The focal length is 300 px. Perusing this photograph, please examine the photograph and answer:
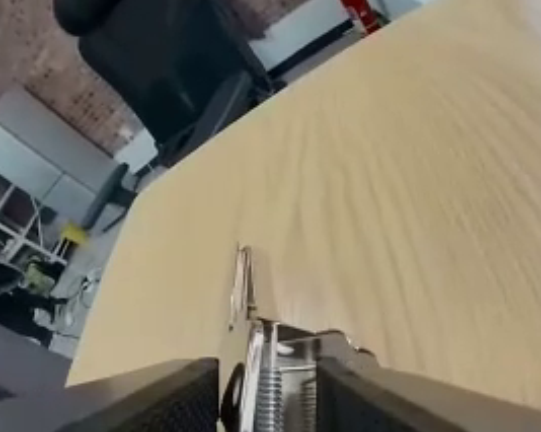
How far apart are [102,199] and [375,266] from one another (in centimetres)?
92.6

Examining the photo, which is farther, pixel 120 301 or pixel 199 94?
pixel 199 94

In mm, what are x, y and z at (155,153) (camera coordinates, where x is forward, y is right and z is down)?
(2836, -1118, -607)

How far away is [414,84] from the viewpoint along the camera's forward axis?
17.4 cm

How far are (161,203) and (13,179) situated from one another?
2.89 metres

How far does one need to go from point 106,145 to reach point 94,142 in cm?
12.3

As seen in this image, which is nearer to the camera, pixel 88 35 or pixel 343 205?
pixel 343 205

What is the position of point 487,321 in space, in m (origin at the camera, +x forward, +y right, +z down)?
(0.088, 0.072, 0.035)

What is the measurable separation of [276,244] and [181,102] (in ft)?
2.62

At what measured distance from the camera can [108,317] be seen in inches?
10.56

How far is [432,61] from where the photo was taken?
174 millimetres

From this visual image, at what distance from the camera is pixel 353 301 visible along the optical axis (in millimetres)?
125

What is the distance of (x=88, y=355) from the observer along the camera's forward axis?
253 mm

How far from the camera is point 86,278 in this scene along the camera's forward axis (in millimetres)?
2471

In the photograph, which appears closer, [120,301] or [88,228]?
[120,301]

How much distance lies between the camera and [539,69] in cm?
11.9

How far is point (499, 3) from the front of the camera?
162mm

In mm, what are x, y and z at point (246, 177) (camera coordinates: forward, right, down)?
(241, -19, -30)

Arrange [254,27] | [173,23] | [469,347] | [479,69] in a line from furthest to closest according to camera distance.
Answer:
[254,27]
[173,23]
[479,69]
[469,347]

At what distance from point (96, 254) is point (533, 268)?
3.08 meters

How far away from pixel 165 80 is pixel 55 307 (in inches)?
111.16

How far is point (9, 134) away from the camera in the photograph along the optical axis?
1934 millimetres

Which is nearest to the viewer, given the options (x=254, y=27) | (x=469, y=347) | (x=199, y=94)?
(x=469, y=347)
